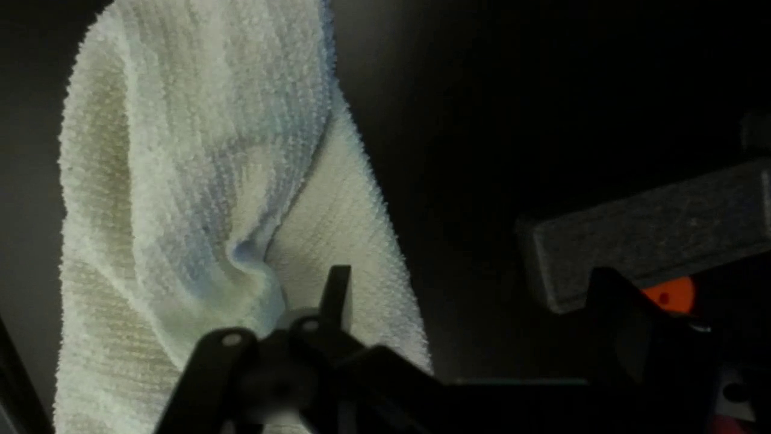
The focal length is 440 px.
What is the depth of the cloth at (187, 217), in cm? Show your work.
Actual size ≈ 13.9 cm
Opposite edges: (65, 217), (388, 217)
Apparent size = 388 − 65 = 323 px
Distance from the camera = focal length × actual size / apparent size = 440 × 13.9 / 323 = 18.9 cm
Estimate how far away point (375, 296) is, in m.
0.220
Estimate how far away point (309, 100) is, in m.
0.184
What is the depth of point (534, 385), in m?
0.086
